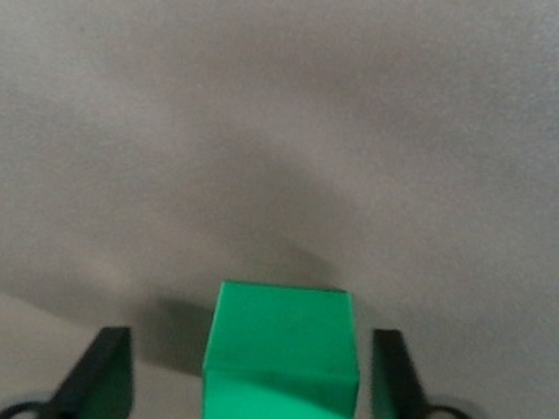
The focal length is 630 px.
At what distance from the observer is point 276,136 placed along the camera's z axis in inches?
5.81

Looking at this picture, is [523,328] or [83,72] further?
[523,328]

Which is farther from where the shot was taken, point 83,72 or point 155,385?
point 155,385

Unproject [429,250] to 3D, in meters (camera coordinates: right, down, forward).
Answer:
(0.037, 0.010, 0.158)

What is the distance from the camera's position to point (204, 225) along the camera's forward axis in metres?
0.16

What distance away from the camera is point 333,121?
0.14 metres

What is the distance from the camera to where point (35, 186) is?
6.19 inches

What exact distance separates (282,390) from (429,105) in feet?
0.23

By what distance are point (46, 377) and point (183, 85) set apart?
95 mm

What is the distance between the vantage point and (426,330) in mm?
168

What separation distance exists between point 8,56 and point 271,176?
6.7 cm

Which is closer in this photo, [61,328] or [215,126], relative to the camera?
[215,126]

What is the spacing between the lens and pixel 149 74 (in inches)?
5.63

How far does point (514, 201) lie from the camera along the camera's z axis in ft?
0.49

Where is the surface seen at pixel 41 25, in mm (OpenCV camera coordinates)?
(-54, -42, 140)

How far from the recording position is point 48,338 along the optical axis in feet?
0.58

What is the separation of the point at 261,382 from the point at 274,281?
3.5 cm

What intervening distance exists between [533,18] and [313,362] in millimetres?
88

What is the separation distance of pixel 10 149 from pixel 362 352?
4.10 inches

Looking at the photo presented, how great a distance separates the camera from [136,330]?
0.17 metres

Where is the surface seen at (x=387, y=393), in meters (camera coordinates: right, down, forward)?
(0.022, 0.038, 0.133)
